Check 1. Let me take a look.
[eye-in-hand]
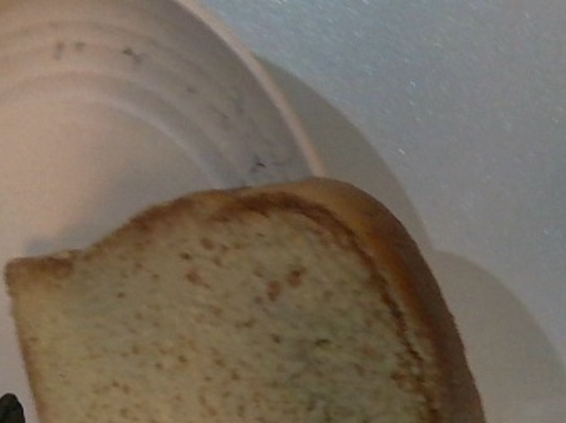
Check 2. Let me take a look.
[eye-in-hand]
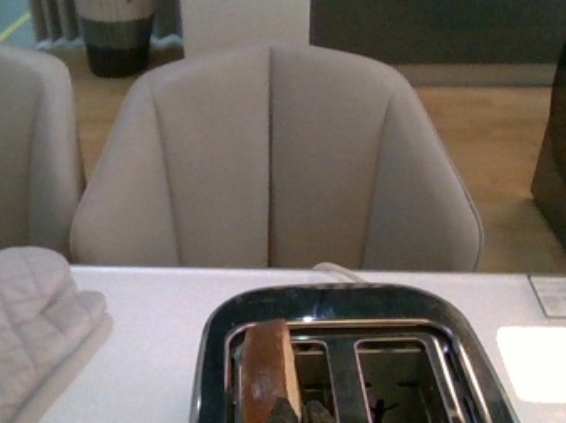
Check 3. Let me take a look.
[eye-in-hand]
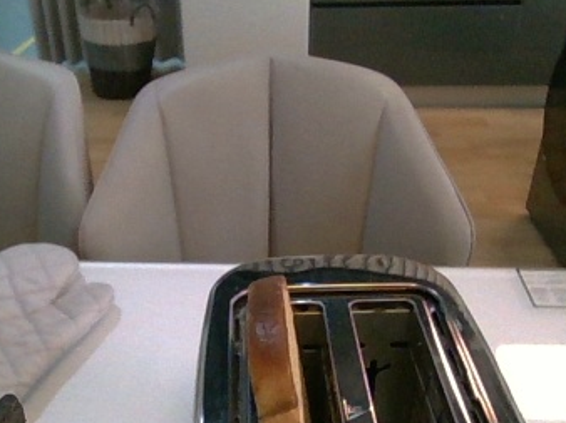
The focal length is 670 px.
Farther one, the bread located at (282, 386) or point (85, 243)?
point (85, 243)

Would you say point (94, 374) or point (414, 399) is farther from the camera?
point (94, 374)

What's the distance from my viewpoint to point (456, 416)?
30.8 centimetres

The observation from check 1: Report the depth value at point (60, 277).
18.1 centimetres

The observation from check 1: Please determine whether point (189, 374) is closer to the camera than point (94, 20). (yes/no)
yes

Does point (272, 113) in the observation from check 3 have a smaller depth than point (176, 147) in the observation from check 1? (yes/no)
no

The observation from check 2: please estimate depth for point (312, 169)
88.3 centimetres

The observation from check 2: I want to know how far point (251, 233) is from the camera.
89.6 centimetres

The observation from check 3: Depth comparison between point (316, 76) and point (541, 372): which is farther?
point (316, 76)

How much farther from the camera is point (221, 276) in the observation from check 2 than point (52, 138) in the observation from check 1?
52.1 centimetres

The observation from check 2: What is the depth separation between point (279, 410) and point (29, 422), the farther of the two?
43.6 centimetres

